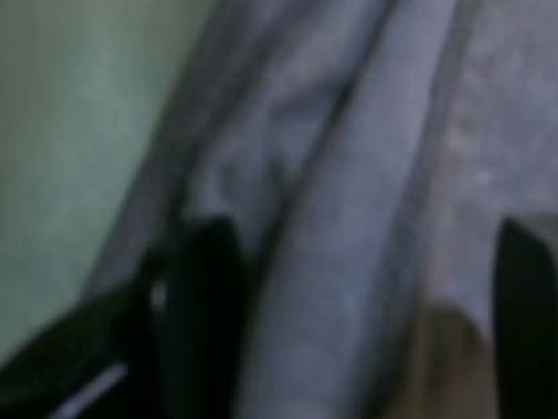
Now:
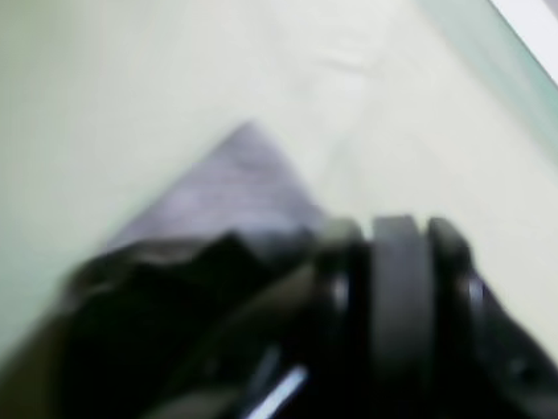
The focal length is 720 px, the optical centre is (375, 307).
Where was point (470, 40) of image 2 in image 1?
out of view
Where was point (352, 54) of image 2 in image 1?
out of view
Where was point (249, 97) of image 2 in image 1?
out of view
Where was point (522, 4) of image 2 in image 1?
out of view
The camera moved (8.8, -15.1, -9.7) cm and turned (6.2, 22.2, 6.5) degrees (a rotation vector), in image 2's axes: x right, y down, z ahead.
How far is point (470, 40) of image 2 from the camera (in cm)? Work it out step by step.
Same point in image 1: out of view, so can't triangulate
Depth by eye ~ 47.3 cm
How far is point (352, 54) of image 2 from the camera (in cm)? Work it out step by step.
Same point in image 1: out of view, so can't triangulate
Depth by eye ~ 39.7 cm
